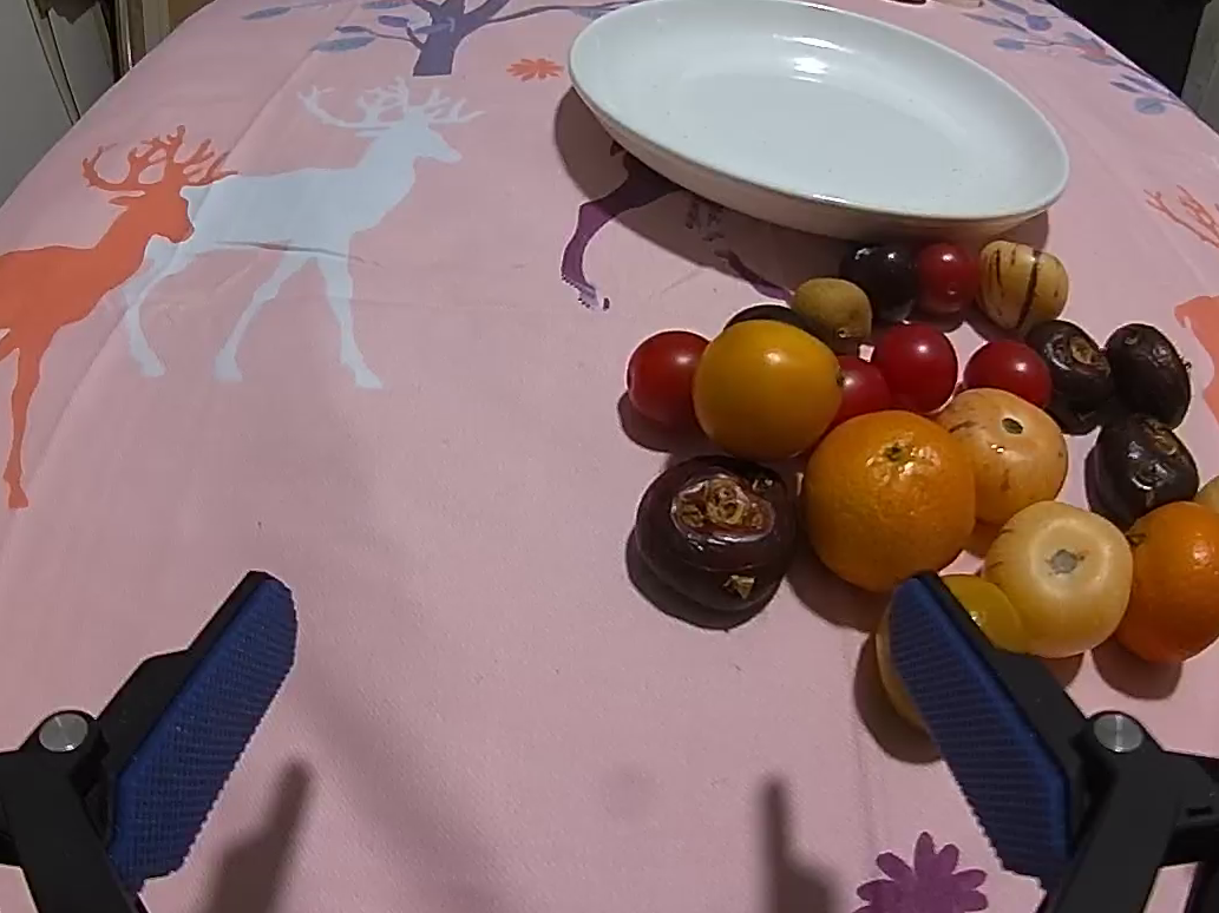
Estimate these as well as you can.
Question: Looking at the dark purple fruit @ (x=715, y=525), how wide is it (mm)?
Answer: 41 mm.

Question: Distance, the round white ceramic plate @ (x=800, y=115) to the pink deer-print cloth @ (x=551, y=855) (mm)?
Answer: 352 mm.

